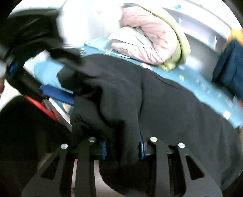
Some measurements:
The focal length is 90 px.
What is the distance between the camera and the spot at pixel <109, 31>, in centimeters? 95.7 centimeters
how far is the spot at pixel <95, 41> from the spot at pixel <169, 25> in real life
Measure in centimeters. 64.2 centimeters
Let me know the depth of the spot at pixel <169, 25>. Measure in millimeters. 417 millimeters
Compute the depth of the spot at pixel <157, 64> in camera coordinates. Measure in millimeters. 546 millimeters
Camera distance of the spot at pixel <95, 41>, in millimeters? 723 millimeters
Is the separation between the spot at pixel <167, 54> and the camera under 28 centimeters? no
